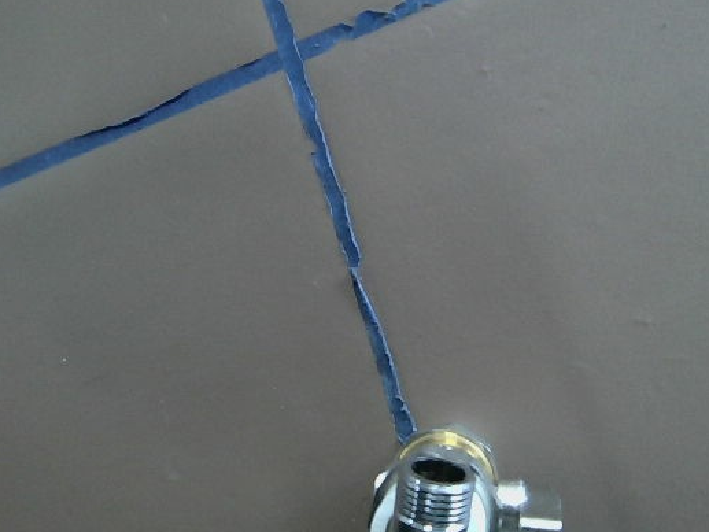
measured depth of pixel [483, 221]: 27.7 centimetres
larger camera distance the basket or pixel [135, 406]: no basket in this image
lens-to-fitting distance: 17.4 centimetres
